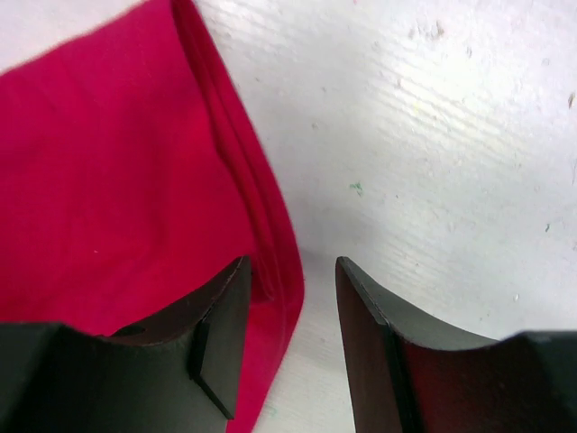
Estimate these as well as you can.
> Out of the spot at [43, 299] and the spot at [378, 299], which is closer in? Tell me briefly.
The spot at [378, 299], by the look of it.
> Looking at this photo, is the spot at [485, 253] or the spot at [331, 362] farther from where the picture was taken? Tell me briefly.
It's the spot at [331, 362].
> From the camera, how far is the pink hem located at [274, 225], in centimeters? Tell me briefly.
Somewhere near 16.7 centimeters.
